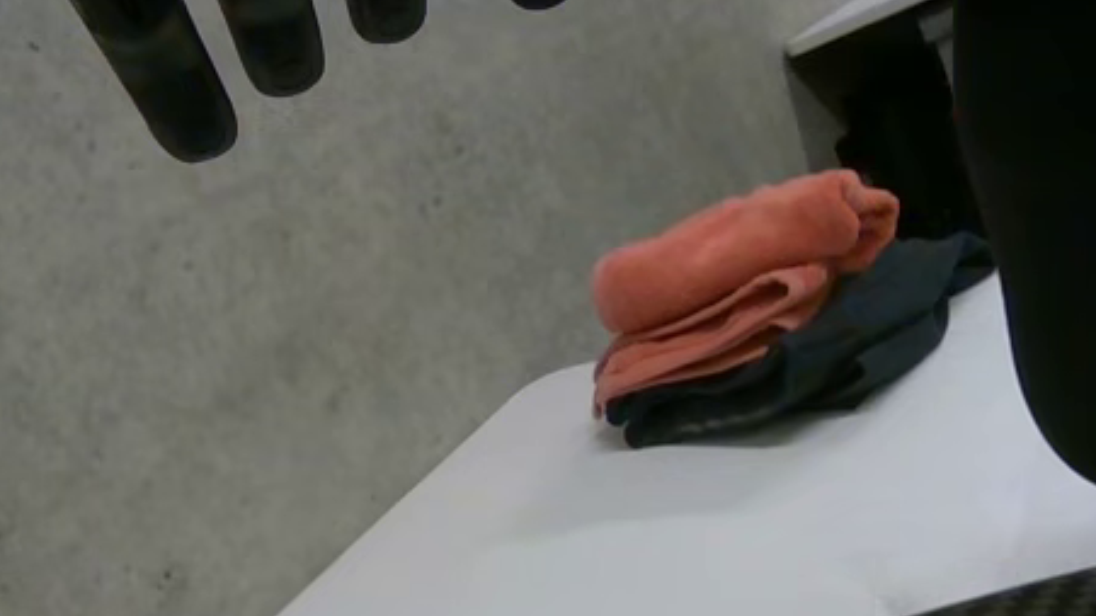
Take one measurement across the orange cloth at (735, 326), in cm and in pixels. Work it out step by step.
Actual size ≈ 17.5 cm
Edge pixels: (597, 386), (827, 288)
Size in the image = √((827 − 597)² + (386 − 288)²) = 250 px
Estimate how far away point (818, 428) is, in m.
0.59
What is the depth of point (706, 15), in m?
1.49
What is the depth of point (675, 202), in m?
1.32
